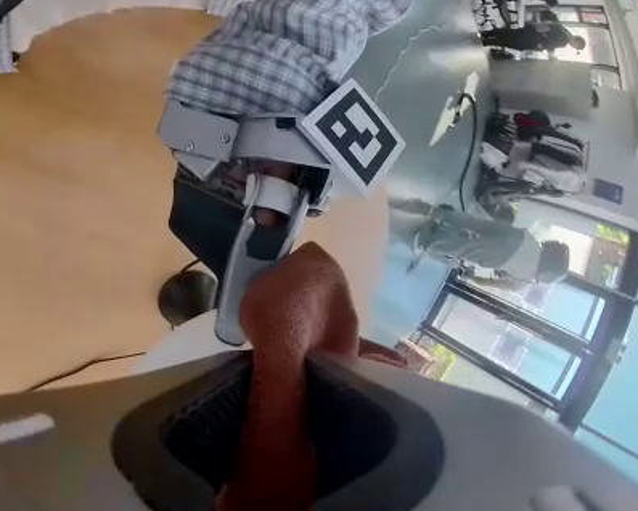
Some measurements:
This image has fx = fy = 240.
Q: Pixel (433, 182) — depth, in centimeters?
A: 234cm.
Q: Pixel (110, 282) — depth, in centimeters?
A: 25cm.
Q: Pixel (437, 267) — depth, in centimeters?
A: 317cm.
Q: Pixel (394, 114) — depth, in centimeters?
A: 162cm.
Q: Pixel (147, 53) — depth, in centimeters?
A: 18cm.
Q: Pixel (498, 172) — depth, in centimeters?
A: 308cm.
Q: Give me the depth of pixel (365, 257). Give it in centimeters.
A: 62cm.
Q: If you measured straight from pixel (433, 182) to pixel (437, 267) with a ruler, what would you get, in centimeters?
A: 129cm.
